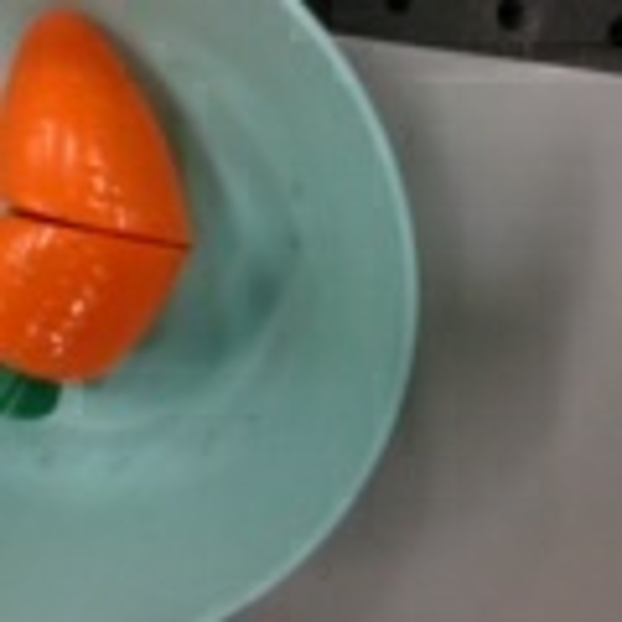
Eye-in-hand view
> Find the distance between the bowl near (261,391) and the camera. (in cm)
17.4 cm.
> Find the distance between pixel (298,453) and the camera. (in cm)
15.8 cm.
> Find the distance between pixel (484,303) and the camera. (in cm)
18.1 cm.
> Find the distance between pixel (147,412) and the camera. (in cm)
18.0 cm.
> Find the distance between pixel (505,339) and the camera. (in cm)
18.3 cm.
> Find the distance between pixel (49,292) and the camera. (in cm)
14.3 cm.
